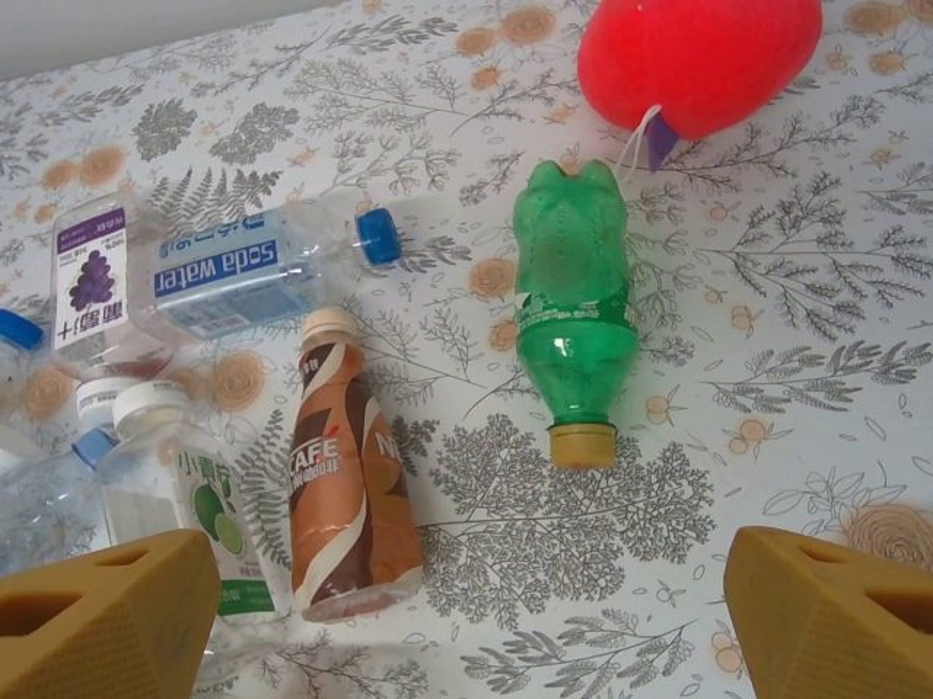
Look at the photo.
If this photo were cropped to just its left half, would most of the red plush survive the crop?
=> no
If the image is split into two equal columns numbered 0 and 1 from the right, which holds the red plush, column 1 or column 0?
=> column 0
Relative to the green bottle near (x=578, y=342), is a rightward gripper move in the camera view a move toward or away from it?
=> toward
